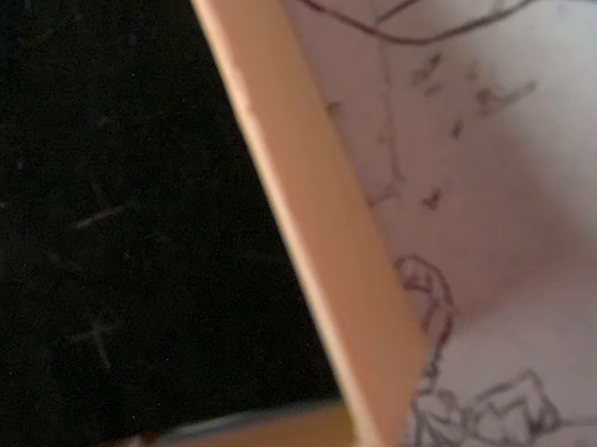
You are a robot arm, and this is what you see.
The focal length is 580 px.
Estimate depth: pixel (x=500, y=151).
roughly 8.1 cm
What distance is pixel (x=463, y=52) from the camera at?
roughly 8.0 cm
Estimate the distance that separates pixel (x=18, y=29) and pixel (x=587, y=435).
roughly 8.4 cm
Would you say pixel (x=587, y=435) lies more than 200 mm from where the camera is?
no
